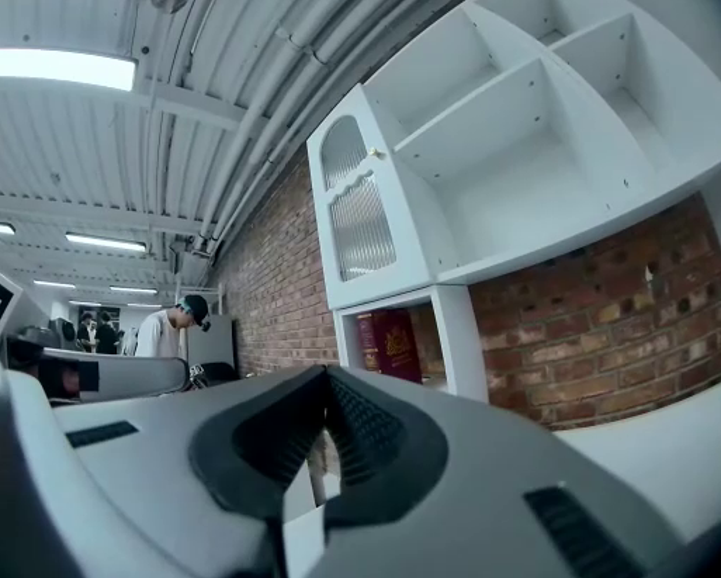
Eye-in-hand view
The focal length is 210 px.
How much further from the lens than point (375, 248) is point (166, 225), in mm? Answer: 1626
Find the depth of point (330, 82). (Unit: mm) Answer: 884
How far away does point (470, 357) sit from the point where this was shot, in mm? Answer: 450
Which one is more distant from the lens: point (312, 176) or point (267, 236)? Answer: point (267, 236)
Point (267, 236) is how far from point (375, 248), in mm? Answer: 1453
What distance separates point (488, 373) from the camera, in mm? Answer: 582
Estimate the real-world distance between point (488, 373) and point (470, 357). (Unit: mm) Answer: 214
